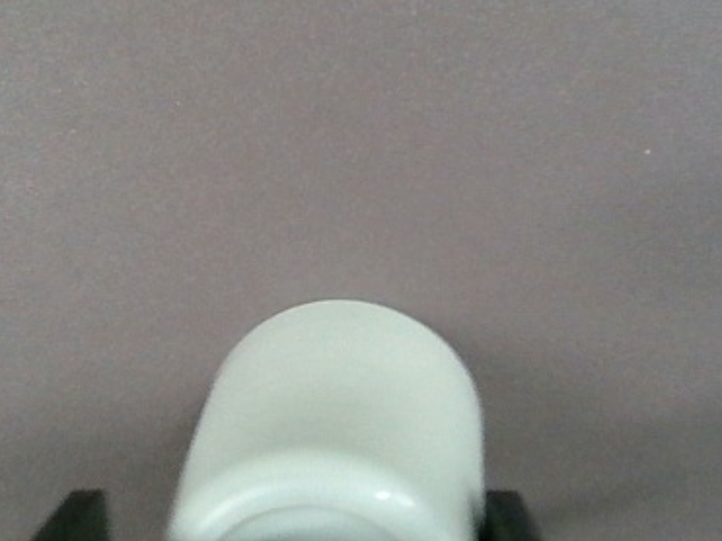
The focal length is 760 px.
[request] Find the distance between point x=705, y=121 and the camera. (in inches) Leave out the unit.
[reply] 7.8
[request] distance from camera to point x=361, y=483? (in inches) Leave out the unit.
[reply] 5.3
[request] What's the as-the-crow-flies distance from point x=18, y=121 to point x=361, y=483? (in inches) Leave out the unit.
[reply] 5.3
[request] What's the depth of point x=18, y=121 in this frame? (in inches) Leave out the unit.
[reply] 7.8
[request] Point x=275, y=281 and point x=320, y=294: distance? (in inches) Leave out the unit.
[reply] 0.5
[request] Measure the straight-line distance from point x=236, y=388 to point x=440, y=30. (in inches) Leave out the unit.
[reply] 4.1
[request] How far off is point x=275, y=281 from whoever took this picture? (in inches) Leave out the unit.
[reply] 8.0
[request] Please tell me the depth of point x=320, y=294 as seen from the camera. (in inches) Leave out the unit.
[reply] 8.1
